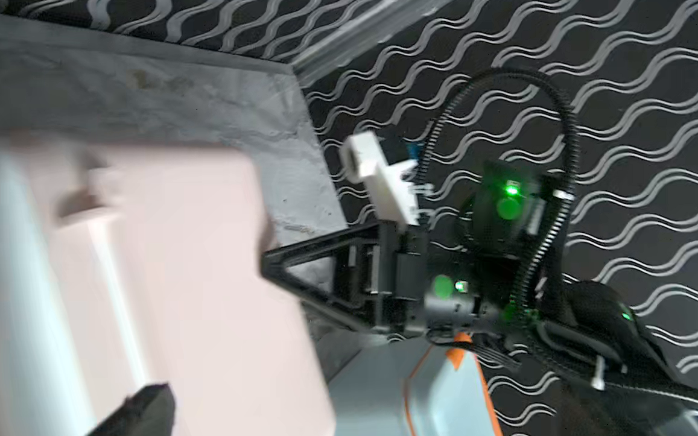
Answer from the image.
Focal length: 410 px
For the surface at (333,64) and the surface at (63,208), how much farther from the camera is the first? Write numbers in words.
Forty-nine centimetres
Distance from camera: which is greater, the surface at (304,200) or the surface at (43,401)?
The surface at (304,200)
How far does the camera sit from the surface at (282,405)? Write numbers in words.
Twenty-four centimetres
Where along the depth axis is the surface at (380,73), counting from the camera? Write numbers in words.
Sixty-two centimetres
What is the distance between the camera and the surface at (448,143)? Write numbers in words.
Fifty-nine centimetres
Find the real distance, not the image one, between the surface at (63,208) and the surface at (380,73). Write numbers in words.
Fifty-four centimetres
